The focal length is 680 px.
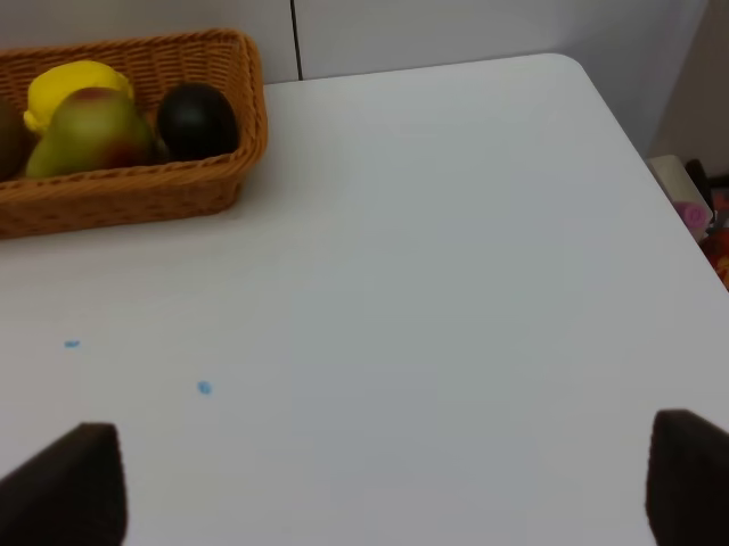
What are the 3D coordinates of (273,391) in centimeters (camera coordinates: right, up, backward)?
(-5.8, -7.4, -44.5)

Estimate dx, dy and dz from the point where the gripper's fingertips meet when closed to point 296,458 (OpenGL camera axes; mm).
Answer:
(-45, -78, -293)

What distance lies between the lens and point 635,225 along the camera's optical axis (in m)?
0.541

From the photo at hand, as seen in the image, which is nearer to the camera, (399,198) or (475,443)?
(475,443)

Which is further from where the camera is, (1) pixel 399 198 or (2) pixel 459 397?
(1) pixel 399 198

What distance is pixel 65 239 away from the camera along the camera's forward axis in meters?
0.547

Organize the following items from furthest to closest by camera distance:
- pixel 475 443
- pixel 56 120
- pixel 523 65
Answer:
pixel 523 65 > pixel 56 120 > pixel 475 443

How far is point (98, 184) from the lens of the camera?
0.479 metres

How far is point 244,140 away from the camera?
0.547 meters

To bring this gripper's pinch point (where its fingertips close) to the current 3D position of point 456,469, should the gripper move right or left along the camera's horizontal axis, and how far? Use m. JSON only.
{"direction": "right", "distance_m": 0.050}

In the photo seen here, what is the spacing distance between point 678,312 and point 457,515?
8.67 inches

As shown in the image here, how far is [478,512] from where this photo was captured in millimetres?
388

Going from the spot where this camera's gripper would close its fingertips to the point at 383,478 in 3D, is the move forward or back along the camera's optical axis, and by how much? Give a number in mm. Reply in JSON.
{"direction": "forward", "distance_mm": 283}

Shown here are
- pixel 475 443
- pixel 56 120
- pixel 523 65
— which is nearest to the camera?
pixel 475 443

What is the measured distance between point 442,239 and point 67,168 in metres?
0.287

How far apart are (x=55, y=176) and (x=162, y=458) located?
24.3 cm

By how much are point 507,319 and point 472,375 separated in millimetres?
56

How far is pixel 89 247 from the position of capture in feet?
1.775

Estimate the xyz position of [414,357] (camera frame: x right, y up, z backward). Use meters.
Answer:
(0.034, -0.054, -0.460)

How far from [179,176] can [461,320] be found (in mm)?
222

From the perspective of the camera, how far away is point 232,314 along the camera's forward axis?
49.0 cm

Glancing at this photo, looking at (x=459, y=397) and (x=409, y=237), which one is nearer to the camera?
(x=459, y=397)

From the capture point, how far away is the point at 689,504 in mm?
105

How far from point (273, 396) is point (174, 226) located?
0.187m

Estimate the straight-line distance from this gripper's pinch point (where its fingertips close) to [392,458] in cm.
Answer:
30.1

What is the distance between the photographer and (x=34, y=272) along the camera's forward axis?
52.5 centimetres

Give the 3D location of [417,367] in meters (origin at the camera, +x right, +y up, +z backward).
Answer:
(0.036, -0.060, -0.454)
